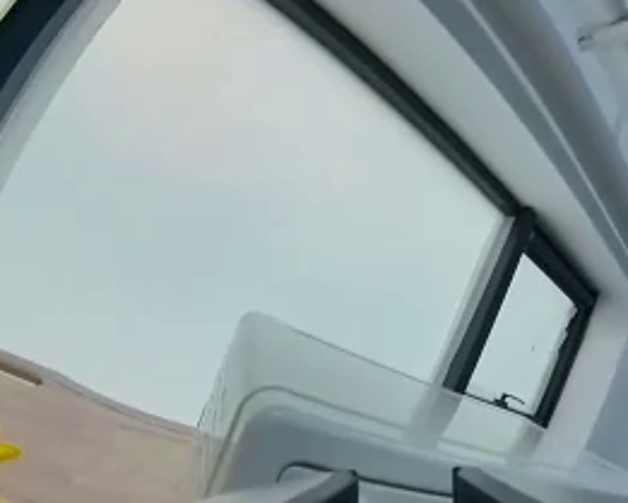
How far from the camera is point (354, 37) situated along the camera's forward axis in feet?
3.364

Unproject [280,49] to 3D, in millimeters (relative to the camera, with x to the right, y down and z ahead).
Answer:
(-112, -579, 995)

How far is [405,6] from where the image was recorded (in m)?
0.806

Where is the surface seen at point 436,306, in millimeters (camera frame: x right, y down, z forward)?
(457, 208, 1293)

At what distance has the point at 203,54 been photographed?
91.8 cm

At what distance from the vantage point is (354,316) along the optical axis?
1149mm

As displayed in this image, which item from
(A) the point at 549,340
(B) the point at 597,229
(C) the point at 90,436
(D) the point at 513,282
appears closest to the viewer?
(C) the point at 90,436

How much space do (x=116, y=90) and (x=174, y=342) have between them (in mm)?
648

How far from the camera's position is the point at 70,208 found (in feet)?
2.721

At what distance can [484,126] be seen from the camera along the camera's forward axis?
107.2 centimetres

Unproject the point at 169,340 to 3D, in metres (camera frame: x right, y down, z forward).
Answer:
(-0.380, 0.225, 0.924)

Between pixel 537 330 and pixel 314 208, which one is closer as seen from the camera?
pixel 314 208

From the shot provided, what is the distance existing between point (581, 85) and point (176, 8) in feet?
3.968

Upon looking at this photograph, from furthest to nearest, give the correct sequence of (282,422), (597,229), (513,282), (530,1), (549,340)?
(549,340)
(513,282)
(597,229)
(530,1)
(282,422)

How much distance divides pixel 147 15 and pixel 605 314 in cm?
237.1

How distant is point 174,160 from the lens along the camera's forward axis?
0.915 metres

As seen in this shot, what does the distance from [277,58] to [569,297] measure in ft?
5.760

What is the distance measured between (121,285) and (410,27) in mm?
985

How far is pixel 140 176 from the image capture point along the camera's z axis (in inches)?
34.95

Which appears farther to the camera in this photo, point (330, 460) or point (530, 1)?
point (530, 1)

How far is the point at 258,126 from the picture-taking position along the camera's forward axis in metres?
0.990

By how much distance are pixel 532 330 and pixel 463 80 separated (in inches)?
48.70

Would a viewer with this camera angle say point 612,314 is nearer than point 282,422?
No
